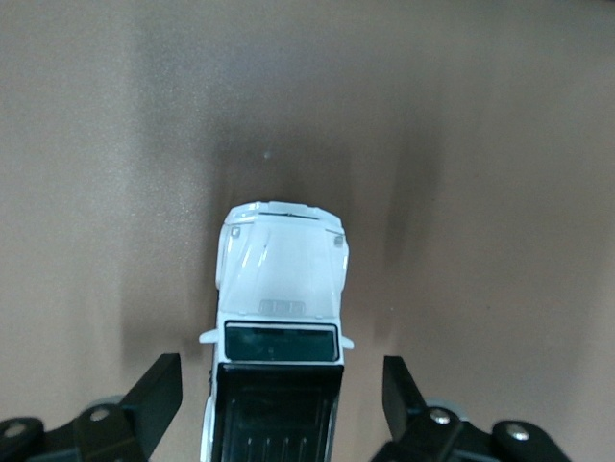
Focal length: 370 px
- I want to know how far the point at x=520, y=214 is from the white jeep toy seen at x=282, y=289. (in inches)
- Estimated: 5.0 inches.
- So how far away from us is the white jeep toy seen at x=282, y=289 in this picture? (in inches)
- Estimated at 5.4 inches.
- How far does the camera sit from the point at x=300, y=313? (in inches)
- 5.5 inches or so.
- How far is the point at x=300, y=313 away from the point at x=423, y=23? (in inches)
- About 5.2 inches, straight-line.
- Checking: how far is the point at x=226, y=35 from my camera right now? (in inches)
- Approximately 5.8 inches.
- What's the camera's distance to the point at x=423, y=23? (in inches)
- Estimated at 6.2 inches.
- How far from the camera would you say the point at x=499, y=237 is? (in inches)
- About 7.2 inches from the camera.
- How far back from the lens is the point at x=520, y=214? (in inches)
- The camera is 7.2 inches from the point at x=520, y=214.
